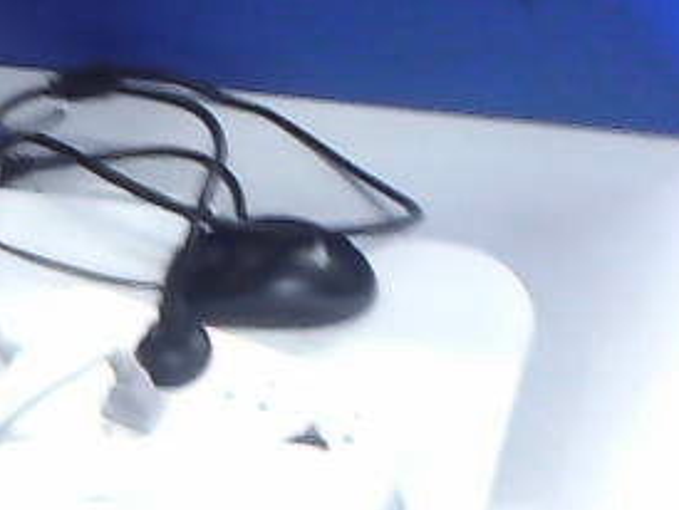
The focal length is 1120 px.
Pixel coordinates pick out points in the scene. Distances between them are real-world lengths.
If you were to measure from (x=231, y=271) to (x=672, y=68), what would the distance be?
0.34m

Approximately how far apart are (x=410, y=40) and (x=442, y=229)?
140mm

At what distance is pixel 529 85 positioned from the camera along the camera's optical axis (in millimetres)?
774

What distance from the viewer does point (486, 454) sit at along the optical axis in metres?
0.53

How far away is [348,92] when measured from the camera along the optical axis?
80.7 cm

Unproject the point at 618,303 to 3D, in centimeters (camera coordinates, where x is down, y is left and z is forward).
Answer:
(2.8, -16.1, 66.9)

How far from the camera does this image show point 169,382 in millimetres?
510

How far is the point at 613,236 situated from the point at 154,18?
1.148 feet

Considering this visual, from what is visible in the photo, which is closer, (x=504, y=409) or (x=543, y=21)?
(x=504, y=409)

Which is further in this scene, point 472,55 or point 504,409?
point 472,55

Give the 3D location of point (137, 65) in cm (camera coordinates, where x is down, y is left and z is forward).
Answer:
(-14.1, 15.0, 82.7)

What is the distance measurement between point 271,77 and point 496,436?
1.214ft

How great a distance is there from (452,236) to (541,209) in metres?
0.06

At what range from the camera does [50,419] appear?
50.4cm

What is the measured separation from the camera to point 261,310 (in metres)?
0.56

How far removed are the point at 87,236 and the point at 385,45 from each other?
0.864 feet

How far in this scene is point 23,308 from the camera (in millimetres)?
587

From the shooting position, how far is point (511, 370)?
56.5cm

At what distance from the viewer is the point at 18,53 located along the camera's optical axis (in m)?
0.84

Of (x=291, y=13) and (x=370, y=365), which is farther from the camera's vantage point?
(x=291, y=13)

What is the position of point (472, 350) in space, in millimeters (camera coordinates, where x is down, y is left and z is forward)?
(48, -67, 574)
